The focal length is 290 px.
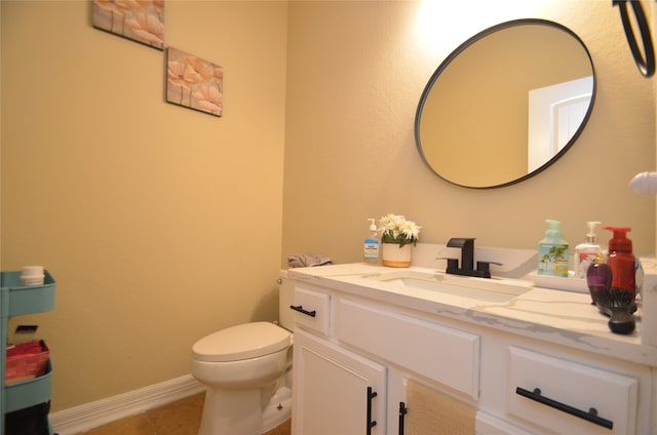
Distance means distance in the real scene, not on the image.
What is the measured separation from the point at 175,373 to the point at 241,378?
0.72m

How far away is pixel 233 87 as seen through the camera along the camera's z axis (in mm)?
1898

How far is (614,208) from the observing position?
0.87 m

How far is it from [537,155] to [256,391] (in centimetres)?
154

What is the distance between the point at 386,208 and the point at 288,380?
1128mm

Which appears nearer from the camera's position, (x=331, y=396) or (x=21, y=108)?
(x=331, y=396)

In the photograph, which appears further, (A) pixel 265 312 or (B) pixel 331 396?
(A) pixel 265 312

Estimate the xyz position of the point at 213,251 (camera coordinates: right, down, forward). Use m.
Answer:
(-0.73, 0.22, 1.81)

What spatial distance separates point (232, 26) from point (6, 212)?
158 cm

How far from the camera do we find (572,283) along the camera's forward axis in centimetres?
81

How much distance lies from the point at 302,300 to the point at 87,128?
1347 millimetres

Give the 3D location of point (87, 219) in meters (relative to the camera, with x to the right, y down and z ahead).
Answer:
(-1.18, 0.01, 1.41)

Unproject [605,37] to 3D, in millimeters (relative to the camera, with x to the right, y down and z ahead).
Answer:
(855, -557, 889)

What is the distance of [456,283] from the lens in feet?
3.43

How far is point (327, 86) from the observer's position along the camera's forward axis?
1826mm

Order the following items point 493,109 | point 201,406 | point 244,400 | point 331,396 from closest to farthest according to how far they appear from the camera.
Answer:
point 331,396, point 493,109, point 244,400, point 201,406

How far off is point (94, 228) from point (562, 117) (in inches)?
80.1

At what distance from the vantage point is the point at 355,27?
1657 millimetres

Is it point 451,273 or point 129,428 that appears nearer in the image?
point 451,273

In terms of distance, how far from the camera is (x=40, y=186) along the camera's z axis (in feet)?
4.26

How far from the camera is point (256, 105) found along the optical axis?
2008mm

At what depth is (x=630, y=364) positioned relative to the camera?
1.49 feet

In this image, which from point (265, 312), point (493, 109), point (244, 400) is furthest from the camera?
point (265, 312)
